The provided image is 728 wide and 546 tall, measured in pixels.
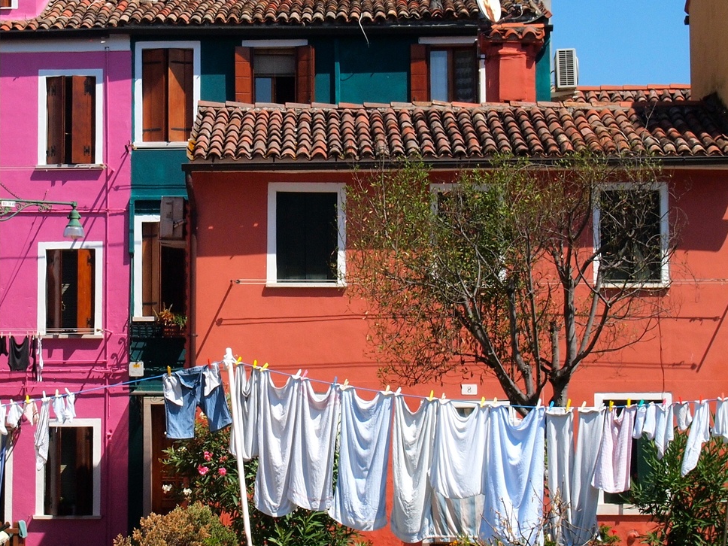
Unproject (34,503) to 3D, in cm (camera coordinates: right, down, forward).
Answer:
(-552, 388, 2602)

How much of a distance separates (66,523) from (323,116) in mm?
8056

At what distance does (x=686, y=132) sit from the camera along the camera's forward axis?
23.9 m

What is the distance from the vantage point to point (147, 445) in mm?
26101

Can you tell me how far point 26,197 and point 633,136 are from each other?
10.5 m

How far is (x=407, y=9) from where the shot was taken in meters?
27.6

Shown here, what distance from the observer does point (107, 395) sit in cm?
2633

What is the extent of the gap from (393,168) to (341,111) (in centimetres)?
259

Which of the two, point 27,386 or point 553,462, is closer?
point 553,462

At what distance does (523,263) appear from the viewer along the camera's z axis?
20.1 meters

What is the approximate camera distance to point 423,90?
1082 inches

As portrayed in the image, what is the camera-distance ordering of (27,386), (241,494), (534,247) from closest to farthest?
1. (241,494)
2. (534,247)
3. (27,386)

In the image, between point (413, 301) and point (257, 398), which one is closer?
point (257, 398)

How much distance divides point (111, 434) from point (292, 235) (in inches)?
213

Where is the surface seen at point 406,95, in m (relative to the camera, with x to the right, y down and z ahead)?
(0.74, -3.11, 27.48)

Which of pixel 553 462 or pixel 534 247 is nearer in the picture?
pixel 553 462

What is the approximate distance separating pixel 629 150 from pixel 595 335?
3.41 m

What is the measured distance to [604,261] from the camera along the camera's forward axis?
22.2m

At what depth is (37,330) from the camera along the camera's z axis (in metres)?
26.6

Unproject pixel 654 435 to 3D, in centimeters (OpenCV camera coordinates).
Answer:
(325, 183, 1791)

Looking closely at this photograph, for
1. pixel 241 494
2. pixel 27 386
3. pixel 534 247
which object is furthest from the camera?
pixel 27 386

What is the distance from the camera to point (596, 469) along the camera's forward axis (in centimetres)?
1710

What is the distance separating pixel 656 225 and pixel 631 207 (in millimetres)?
917
